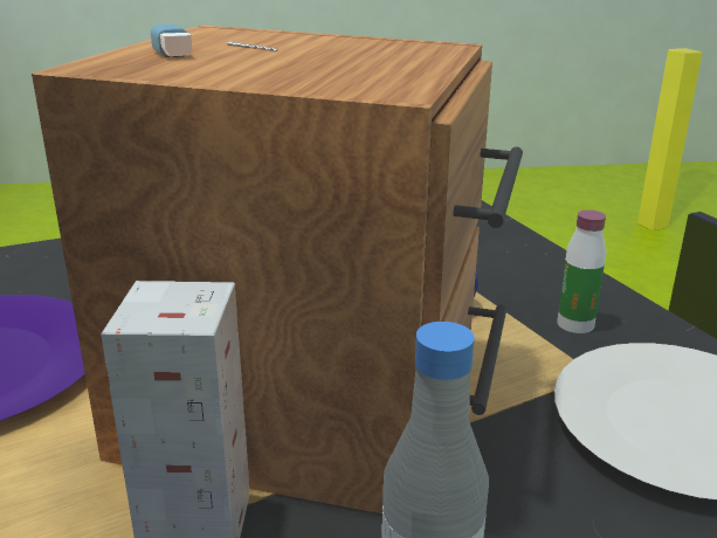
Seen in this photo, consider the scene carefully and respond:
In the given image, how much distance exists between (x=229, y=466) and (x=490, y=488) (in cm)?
22.2

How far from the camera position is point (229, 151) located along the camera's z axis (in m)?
0.493

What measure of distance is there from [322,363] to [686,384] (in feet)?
1.339

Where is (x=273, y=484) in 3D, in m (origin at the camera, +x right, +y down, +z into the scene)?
(-0.068, 0.172, 0.608)

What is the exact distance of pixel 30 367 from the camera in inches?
30.29

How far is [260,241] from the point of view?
515 mm

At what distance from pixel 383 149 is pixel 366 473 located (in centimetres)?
25.6

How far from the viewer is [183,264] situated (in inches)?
21.30

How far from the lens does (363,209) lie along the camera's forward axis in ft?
1.589

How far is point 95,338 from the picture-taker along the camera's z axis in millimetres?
593

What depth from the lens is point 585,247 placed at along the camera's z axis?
800 mm

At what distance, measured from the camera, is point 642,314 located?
88.1 centimetres

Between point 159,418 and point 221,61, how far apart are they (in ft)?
0.857

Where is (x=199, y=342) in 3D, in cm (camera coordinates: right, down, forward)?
(-9.7, 4.5, 46.7)

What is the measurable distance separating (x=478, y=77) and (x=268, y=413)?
0.306m

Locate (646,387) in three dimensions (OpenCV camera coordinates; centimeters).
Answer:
(28.6, 11.8, 73.4)

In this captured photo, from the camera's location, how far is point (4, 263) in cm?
99.7

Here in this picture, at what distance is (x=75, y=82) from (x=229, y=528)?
0.318 metres
